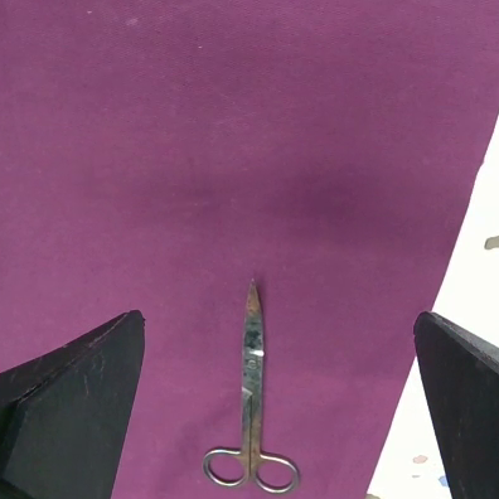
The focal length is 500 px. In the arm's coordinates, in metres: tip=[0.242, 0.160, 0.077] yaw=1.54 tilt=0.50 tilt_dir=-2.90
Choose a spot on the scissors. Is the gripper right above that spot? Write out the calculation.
Scissors: pixel (250, 453)
Going straight down, the gripper lands at: (303, 247)
Gap right in the image ≈ -0.026 m
Gap up in the image ≈ -0.121 m
Image right, in the arm's axes = (cos(yaw), sin(yaw)) = (cos(1.54), sin(1.54)) = (0.031, 1.000)
Image up, in the arm's axes = (-sin(yaw), cos(yaw)) = (-1.000, 0.031)
Move = gap right × image right + gap up × image up = -0.026 × (0.031, 1.000) + (-0.121) × (-1.000, 0.031) = (0.120, -0.030) m
Target = tip + move = (0.242, 0.160) + (0.120, -0.030) = (0.362, 0.130) m
Length of the move = √(0.120² + (-0.030)²) = 0.124 m
Lined up (within 0.02 m)? 0.124 ≥ 0.02, so no
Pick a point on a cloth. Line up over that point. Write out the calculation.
Cloth: pixel (168, 130)
Going straight down, the gripper lands at: (303, 247)
Gap right in the image ≈ -0.055 m
Gap up in the image ≈ 0.048 m
Image right, in the arm's axes = (cos(yaw), sin(yaw)) = (cos(1.54), sin(1.54)) = (0.031, 1.000)
Image up, in the arm's axes = (-sin(yaw), cos(yaw)) = (-1.000, 0.031)
Move = gap right × image right + gap up × image up = -0.055 × (0.031, 1.000) + 0.048 × (-1.000, 0.031) = (-0.050, -0.054) m
Target = tip + move = (0.242, 0.160) + (-0.050, -0.054) = (0.192, 0.106) m
Length of the move = √((-0.050)² + (-0.054)²) = 0.074 m
Already lined up (within 0.02 m)? 0.074 ≥ 0.02, so no
